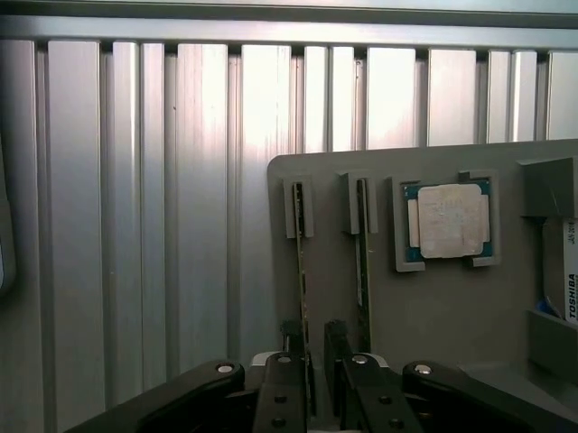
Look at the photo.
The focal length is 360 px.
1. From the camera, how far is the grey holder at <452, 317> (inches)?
It's roughly 8.8 in from the lens.
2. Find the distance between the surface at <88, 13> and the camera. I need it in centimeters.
Approximately 22.0 cm.
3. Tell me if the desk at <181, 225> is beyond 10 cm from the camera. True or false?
True.
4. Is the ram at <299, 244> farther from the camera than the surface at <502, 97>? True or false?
False.
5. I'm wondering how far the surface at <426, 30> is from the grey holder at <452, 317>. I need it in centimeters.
I get 18.5 cm.
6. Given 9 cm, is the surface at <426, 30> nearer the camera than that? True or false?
False.
